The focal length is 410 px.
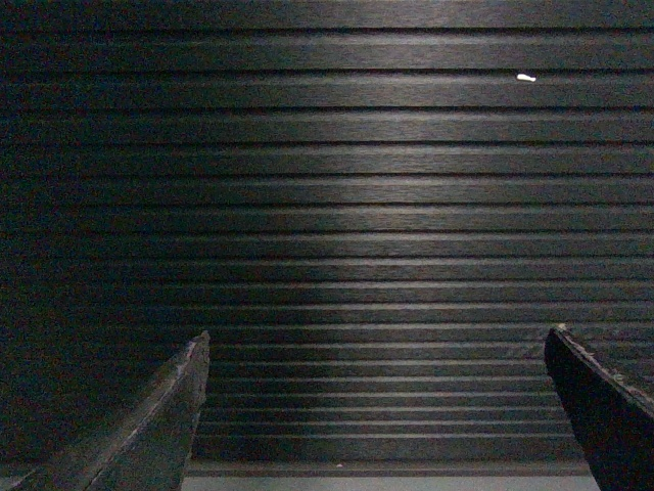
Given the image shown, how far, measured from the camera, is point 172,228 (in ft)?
1.031

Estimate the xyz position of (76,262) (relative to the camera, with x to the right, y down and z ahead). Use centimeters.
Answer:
(-20.6, 0.7, 32.6)

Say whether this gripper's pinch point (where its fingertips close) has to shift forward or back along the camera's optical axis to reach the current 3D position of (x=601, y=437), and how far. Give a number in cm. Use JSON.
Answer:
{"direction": "back", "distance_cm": 2.2}

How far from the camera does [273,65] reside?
25.3 cm

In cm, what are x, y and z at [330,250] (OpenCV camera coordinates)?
(-0.3, -0.2, 32.4)

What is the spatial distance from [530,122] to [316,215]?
0.525 feet

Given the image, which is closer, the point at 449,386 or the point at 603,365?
the point at 603,365

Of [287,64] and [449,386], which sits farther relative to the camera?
[449,386]

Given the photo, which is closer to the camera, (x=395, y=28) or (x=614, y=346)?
(x=395, y=28)

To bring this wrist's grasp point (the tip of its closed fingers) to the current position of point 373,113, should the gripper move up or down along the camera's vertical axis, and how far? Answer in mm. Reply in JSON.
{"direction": "up", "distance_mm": 115}

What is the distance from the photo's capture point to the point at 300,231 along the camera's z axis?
32.2 cm

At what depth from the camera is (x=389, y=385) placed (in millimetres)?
405

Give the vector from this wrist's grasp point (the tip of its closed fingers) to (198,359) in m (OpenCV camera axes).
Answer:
(-0.040, 0.001, -0.008)

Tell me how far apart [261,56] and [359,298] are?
0.198m

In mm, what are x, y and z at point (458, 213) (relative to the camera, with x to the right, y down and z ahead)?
(93, -30, 309)

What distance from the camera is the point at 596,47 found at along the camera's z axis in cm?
25.0

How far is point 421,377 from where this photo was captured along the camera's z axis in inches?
15.83

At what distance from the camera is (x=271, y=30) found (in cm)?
24.6

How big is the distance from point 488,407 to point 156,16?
438 mm

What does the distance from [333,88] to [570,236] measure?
215 millimetres

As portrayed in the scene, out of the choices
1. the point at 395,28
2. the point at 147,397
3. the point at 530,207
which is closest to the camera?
the point at 147,397

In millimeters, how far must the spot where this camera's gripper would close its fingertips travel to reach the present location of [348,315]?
261

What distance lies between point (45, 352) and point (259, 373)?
0.631 ft

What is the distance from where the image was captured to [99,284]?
1.105 ft

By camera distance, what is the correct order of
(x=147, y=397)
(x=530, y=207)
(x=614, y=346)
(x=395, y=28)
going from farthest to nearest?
(x=614, y=346) > (x=530, y=207) > (x=395, y=28) > (x=147, y=397)

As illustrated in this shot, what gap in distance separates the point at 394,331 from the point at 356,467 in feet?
0.647

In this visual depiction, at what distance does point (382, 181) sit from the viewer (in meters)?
0.294
